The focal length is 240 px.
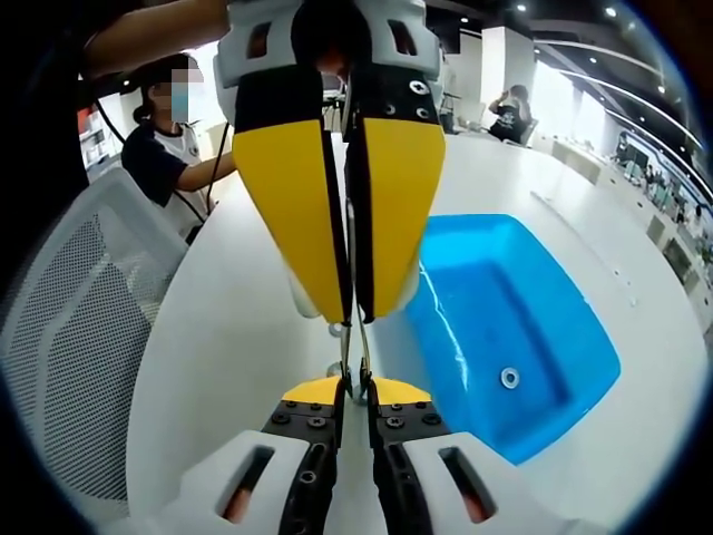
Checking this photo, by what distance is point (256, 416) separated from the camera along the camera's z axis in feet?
0.382

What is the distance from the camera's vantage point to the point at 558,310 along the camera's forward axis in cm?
12.8

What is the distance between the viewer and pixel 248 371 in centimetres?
13.9

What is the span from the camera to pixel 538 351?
13.4 cm

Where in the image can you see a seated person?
[168, 146]

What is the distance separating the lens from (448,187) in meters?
0.333

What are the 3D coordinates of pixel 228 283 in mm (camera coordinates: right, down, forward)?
(-122, 11, 199)

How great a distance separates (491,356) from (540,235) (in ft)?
0.709

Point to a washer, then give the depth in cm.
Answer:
[509,378], 12.4 cm

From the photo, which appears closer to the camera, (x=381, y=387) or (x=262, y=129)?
(x=262, y=129)

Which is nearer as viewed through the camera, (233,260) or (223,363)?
(223,363)

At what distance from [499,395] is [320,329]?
0.133 m

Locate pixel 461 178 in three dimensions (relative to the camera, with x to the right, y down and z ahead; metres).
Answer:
(0.182, -0.165, 0.365)

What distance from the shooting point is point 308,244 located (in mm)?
48

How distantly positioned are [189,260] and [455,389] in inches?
11.24

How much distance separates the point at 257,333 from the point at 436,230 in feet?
0.513

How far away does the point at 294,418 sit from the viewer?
0.228ft

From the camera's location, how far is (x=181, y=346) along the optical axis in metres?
0.148

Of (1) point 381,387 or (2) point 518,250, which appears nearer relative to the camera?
(1) point 381,387
